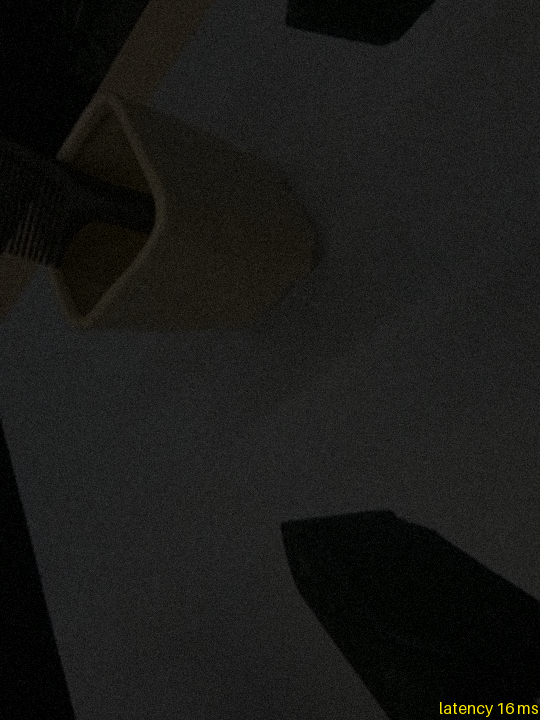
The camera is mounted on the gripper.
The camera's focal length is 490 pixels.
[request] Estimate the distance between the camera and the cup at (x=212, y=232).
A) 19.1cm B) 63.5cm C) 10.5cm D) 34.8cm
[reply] A
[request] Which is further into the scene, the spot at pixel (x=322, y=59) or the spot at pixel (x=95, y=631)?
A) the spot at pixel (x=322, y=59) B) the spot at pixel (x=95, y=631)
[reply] B
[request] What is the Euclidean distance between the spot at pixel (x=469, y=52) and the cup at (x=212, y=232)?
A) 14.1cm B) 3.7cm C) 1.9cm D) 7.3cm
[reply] A
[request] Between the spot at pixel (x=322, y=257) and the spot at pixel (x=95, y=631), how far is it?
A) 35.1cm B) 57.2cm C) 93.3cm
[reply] A
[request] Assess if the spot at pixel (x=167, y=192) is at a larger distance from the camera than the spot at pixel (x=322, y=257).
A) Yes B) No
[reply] B
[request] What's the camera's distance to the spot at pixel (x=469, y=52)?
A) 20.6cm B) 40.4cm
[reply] A
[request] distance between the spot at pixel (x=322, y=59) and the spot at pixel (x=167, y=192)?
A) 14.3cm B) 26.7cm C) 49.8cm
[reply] A
